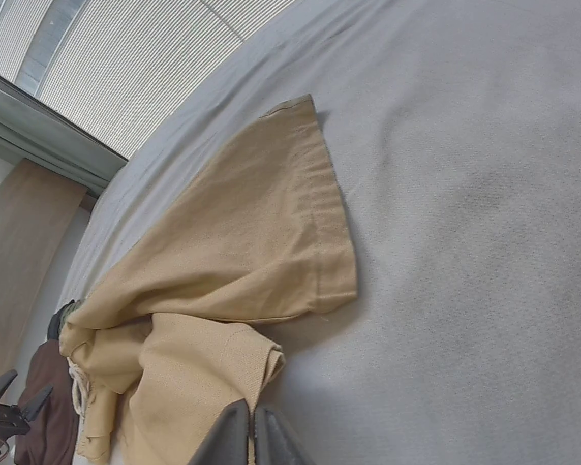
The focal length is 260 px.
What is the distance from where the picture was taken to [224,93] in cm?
54.3

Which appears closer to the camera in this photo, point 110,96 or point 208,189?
point 208,189

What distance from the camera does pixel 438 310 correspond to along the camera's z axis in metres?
0.115

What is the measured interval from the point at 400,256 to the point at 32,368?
0.701 m

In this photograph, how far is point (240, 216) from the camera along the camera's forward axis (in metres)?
0.208

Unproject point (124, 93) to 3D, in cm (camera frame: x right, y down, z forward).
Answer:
(-76.7, -70.0, 105.1)

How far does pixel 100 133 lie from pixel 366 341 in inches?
59.31

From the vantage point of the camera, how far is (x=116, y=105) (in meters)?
1.064

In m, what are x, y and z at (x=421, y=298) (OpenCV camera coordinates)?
(0.065, 0.031, 0.123)

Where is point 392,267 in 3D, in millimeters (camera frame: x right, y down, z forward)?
(56, 18, 140)

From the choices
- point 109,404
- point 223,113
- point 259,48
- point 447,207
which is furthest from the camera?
point 259,48

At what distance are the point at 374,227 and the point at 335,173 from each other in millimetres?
62

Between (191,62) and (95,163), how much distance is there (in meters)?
0.667

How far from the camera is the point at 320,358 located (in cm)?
13.7

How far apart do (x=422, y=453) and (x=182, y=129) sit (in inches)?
29.15

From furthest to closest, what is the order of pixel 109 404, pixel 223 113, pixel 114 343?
1. pixel 223 113
2. pixel 109 404
3. pixel 114 343

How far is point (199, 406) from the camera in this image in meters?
0.101

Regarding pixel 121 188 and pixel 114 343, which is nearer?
pixel 114 343

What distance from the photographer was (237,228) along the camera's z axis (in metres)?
0.200

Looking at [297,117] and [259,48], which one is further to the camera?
[259,48]

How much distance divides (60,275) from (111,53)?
1036mm

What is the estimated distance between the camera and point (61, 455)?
22.8 centimetres

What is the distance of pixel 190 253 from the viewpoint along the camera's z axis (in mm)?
186
